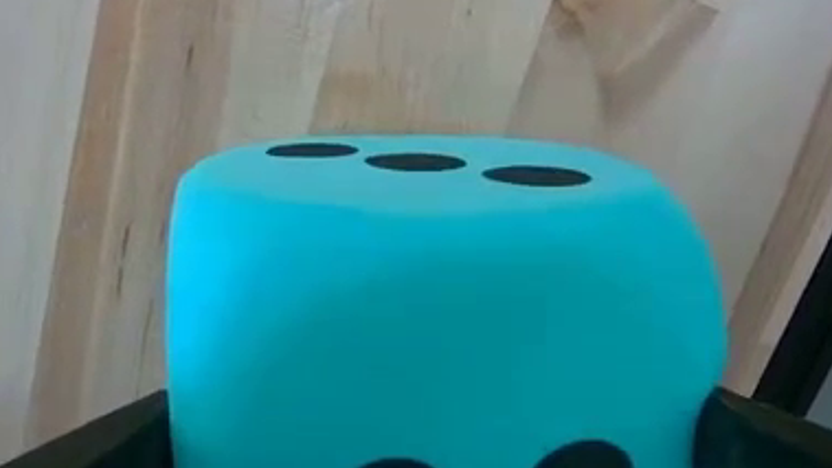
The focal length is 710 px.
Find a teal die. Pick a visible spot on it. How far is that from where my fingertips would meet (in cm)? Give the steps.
Where the fingertips would meet: pixel (443, 413), depth ≈ 11.0 cm
Teal die: pixel (435, 462), depth ≈ 9.4 cm
Forward = object depth - fingertip depth = 9.4 - 11.0 = -1.6 cm
Right of the fingertips ≈ -0.2 cm
Down from the fingertips ≈ 0.4 cm
Straight-line distance = √(forward² + right² + down²) = √((-1.6)² + (-0.2)² + 0.4²) = 1.7 cm
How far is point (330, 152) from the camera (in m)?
0.127
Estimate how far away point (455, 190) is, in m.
0.099
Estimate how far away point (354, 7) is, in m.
0.143
